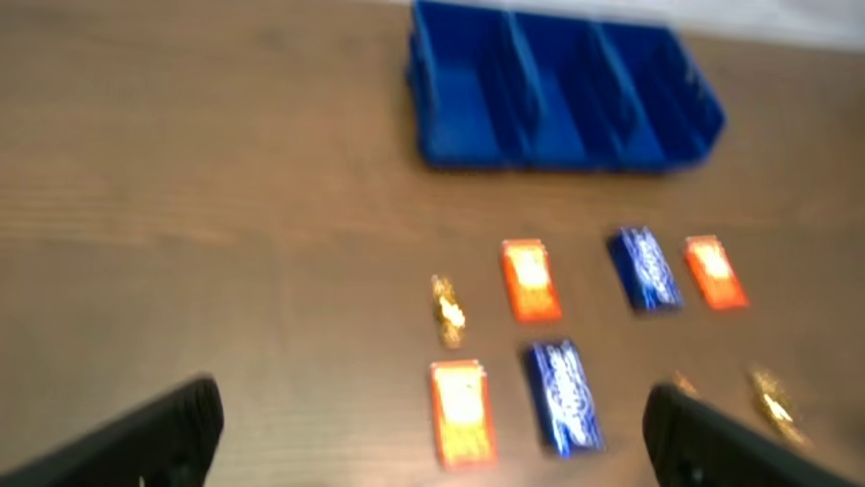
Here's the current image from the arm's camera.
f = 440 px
**Question:** Say the move that gets the fingers lined up with the orange candy at (460, 409). Roughly is fine. Reply in plain English.
**Answer:** 16 millimeters to the right and 171 millimeters down, then it's aligned.

**Question:** Along the line the hand is pointing, how far ahead of the fingertips does the orange candy at (460, 409) lie? Roughly is fine. Tell me briefly.
**Answer:** 158 millimeters from the fingertips.

